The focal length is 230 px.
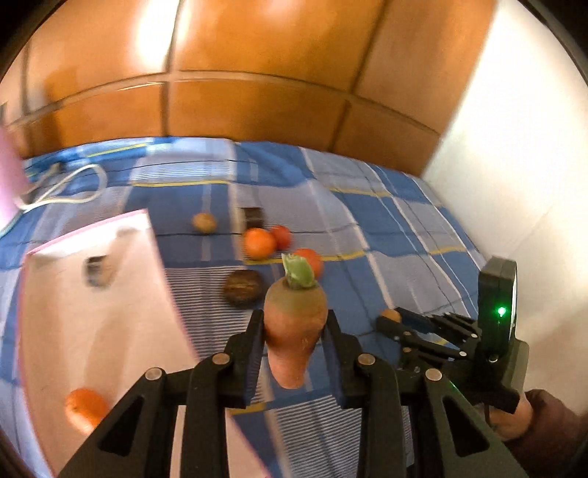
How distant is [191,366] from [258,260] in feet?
0.462

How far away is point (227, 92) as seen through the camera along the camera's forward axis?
341mm

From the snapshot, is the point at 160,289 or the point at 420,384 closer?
the point at 420,384

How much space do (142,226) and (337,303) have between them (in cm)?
25.3

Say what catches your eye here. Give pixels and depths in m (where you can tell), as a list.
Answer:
- orange [85,409]
- pink-rimmed tray [110,324]: 0.158 m
- carrot [295,324]: 0.098 m

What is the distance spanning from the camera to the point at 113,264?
19.6 centimetres

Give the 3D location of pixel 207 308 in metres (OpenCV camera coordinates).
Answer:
(-0.083, 0.051, 0.206)

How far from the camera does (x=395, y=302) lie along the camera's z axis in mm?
263

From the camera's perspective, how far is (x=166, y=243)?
0.241m

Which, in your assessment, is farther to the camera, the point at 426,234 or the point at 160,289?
the point at 426,234

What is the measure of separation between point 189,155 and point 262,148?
145 mm

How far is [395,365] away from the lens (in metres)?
0.208

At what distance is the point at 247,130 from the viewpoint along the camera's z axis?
0.421 m

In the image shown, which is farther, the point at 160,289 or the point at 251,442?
the point at 160,289

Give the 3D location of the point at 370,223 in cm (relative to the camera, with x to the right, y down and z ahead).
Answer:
(13.6, -5.7, 37.1)

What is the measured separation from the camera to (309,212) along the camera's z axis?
0.341 m

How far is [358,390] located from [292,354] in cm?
4.8

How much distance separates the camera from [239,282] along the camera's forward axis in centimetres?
21.2
